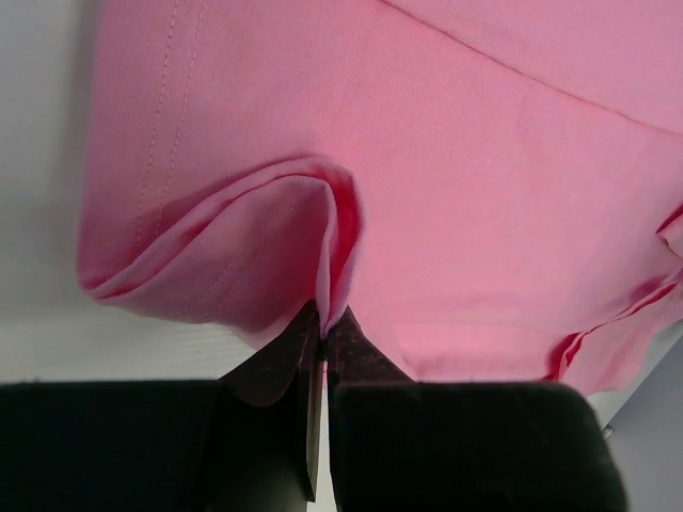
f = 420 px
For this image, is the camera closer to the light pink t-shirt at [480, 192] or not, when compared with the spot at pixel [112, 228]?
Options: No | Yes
No
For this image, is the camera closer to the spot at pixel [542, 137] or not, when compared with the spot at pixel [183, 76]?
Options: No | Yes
No
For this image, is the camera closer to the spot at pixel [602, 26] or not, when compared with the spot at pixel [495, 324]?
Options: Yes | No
Yes
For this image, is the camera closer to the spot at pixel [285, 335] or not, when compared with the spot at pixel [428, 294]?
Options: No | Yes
Yes
